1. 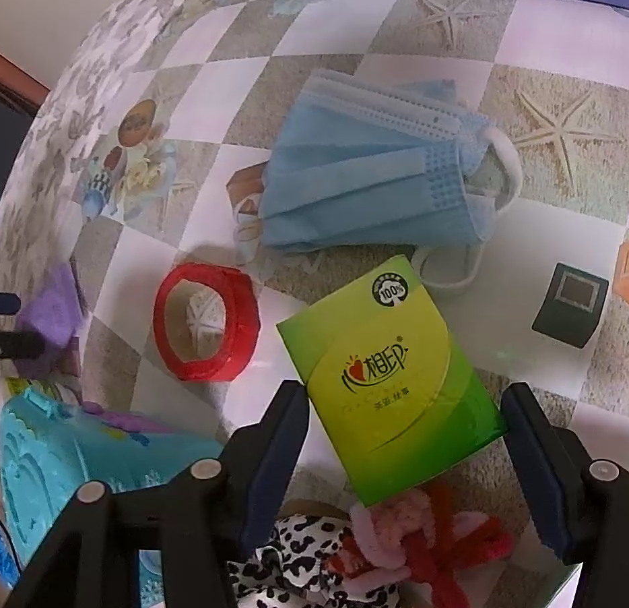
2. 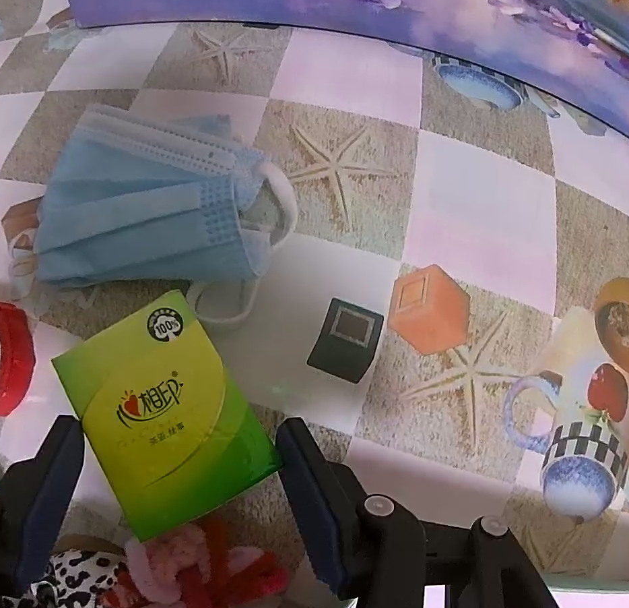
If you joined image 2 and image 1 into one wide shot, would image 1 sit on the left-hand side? yes
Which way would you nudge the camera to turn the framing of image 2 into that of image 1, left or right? left
